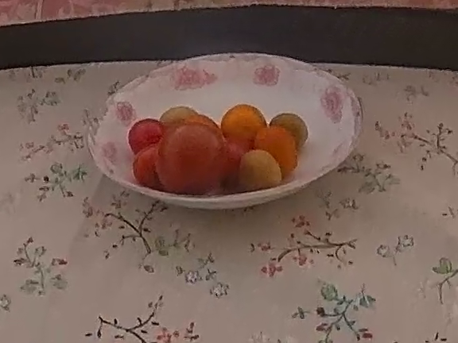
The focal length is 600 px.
Operator: To get to the plate at 209,86, what vertical direction in the photo does the large orange-red tomato at 192,151 need to move in?
Robot: Up.
Operator: width of the large orange-red tomato at 192,151 more than 20 millimetres?
Robot: Yes.
